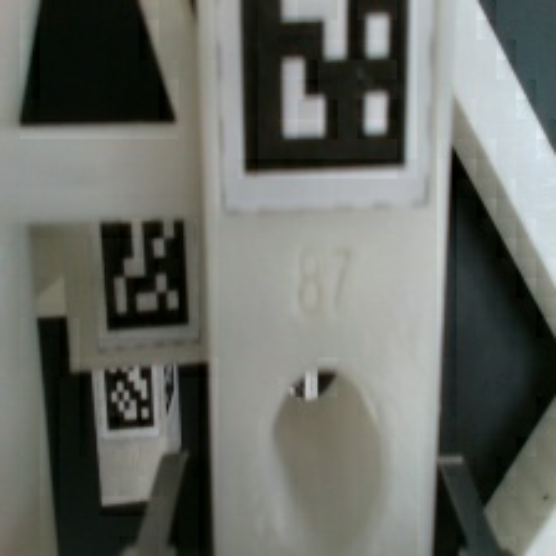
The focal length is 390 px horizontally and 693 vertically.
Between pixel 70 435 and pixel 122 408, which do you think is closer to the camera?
pixel 122 408

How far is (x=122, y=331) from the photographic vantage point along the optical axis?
10.6cm

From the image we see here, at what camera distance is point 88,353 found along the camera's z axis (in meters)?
0.11

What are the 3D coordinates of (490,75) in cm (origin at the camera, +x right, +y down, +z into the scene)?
(8.5, -4.6, 16.2)

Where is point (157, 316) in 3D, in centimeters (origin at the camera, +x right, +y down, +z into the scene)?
(-3.4, 0.7, 10.6)

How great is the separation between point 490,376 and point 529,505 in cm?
3.9

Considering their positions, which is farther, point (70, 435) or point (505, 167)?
point (70, 435)

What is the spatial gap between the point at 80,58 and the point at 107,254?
109mm

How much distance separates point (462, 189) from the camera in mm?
195

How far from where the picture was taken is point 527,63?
0.616ft

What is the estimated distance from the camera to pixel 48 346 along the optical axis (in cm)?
19.8

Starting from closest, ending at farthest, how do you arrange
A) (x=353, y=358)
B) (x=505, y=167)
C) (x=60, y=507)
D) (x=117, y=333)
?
(x=353, y=358) < (x=117, y=333) < (x=505, y=167) < (x=60, y=507)

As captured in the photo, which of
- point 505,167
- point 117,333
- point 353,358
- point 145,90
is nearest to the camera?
point 353,358

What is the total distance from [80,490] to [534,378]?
24.2 cm

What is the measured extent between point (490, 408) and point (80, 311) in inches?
7.75

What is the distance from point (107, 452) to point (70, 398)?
41 mm

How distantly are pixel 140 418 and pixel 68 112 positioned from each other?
89 millimetres

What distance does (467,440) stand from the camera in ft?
0.69

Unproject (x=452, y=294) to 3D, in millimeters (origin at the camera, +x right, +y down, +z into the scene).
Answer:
(87, 6, 201)

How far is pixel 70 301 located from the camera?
105mm

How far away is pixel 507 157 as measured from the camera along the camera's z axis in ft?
0.55

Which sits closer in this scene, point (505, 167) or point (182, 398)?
point (505, 167)

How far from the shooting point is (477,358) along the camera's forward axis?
0.674ft
